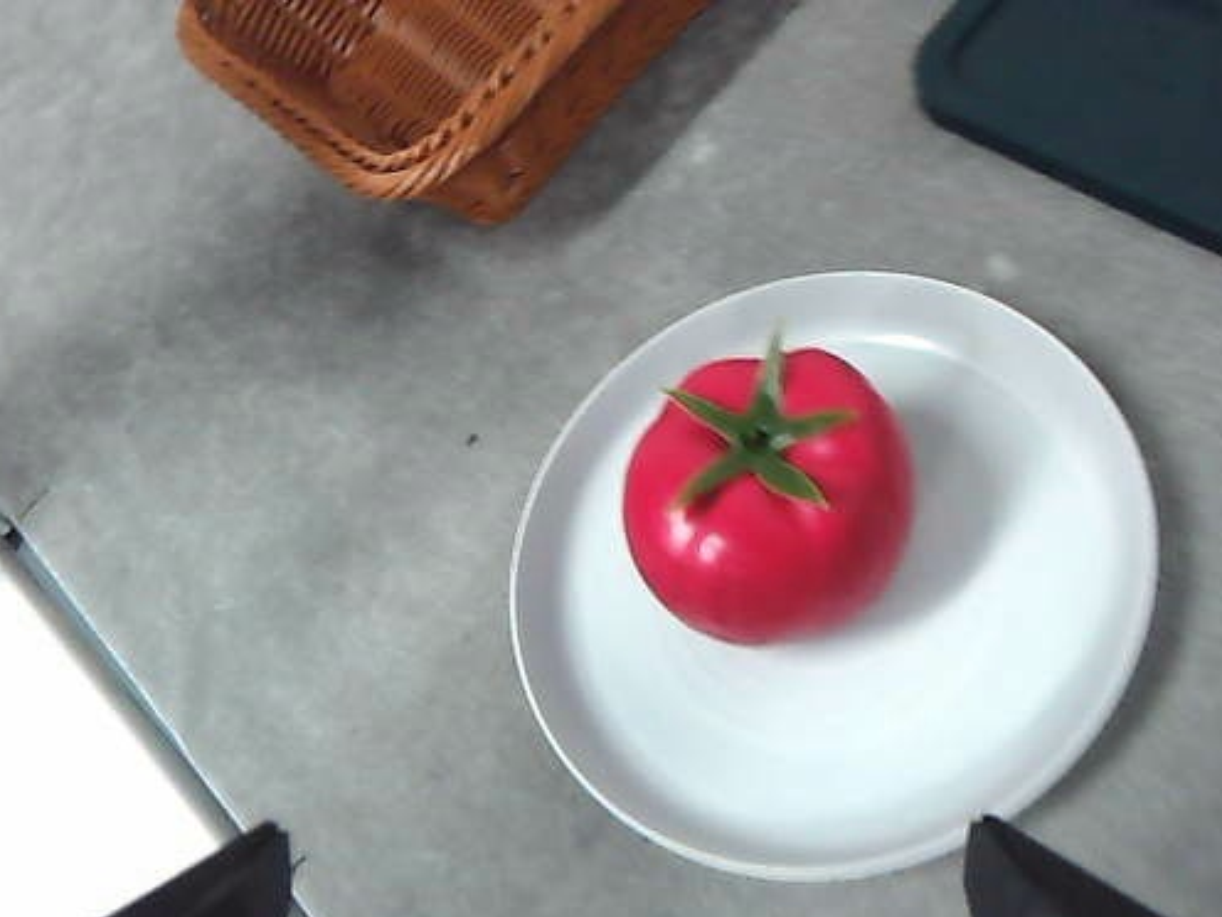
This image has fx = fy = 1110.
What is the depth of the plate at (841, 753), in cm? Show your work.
Physical size ≈ 18.3 cm
Edges: (548, 734), (1118, 415)
Size in pixels = √((1118 - 548)² + (734 - 415)²) = 653 px
Depth = focal length × physical size / size in pixels = 1110 × 18.3 / 653 = 31.1 cm
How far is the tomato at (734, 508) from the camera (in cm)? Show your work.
Physical size ≈ 7.6 cm
Edges: (632, 547), (906, 443)
Size in pixels = √((906 - 632)² + (547 - 443)²) = 293 px
Depth = focal length × physical size / size in pixels = 1110 × 7.6 / 293 = 28.8 cm
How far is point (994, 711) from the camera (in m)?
0.300
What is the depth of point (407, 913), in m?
0.346
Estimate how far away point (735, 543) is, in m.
0.278
